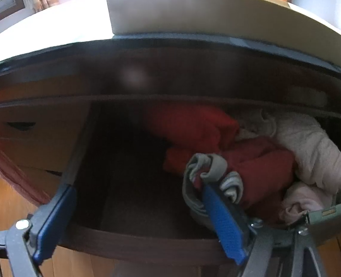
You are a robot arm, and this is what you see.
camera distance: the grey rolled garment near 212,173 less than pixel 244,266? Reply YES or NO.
NO
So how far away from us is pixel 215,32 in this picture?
94 mm
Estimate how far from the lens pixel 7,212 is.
630 mm
